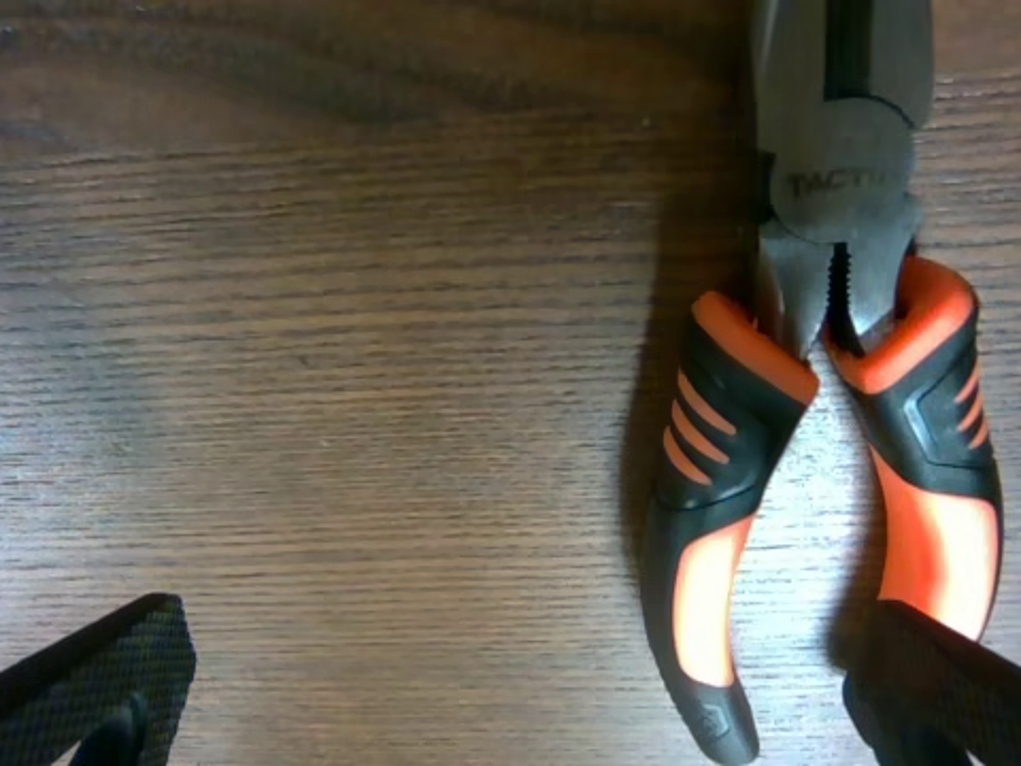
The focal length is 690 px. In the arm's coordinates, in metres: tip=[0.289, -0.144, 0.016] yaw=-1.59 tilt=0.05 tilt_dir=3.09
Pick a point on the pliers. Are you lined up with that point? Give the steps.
Pliers: pixel (847, 290)
Spot straight below the gripper: (521, 510)
Offset right in the picture ≈ 0.039 m
Offset up in the picture ≈ 0.046 m
Picture right, in the arm's axes = (cos(yaw), sin(yaw)) = (cos(-1.59), sin(-1.59)) = (-0.019, -1.000)
Picture up, in the arm's axes = (-sin(yaw), cos(yaw)) = (1.000, -0.019)
Move = offset right · picture right + offset up · picture up = 0.039 · (-0.019, -1.000) + 0.046 · (1.000, -0.019) = (0.045, -0.040) m
New position = tip + move = (0.289, -0.144) + (0.045, -0.040) = (0.334, -0.184) m
Distance to move = √(0.045² + (-0.040)²) = 0.060 m
Lined up (within 0.02 m)? 0.060 ≥ 0.02, so no
